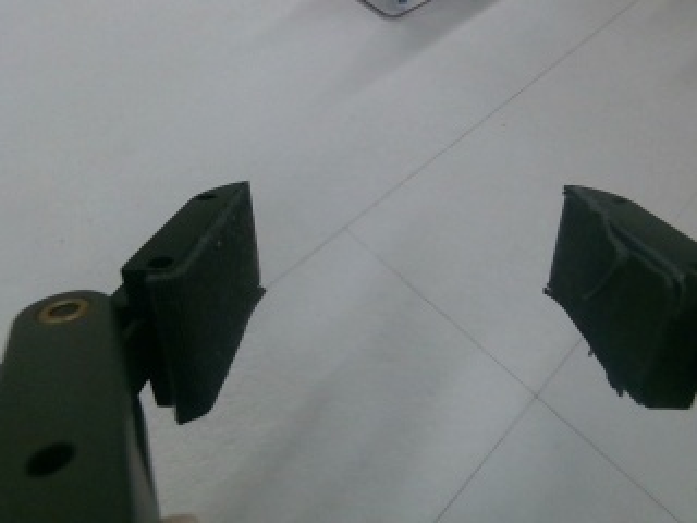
The distance between the lens and point x=661, y=447 is 14.4 centimetres.
The distance between the lens and point x=190, y=256 is 8.1 centimetres.
The distance between the lens and point x=454, y=107 is 22.3 centimetres.
The distance between the lens and point x=661, y=123 is 22.0 centimetres.
The distance between the lens and point x=408, y=66 is 23.8 centimetres.
The distance between the lens and point x=279, y=144 is 20.9 centimetres.
From where the picture was taken, point x=273, y=345 is about 16.2 centimetres away.
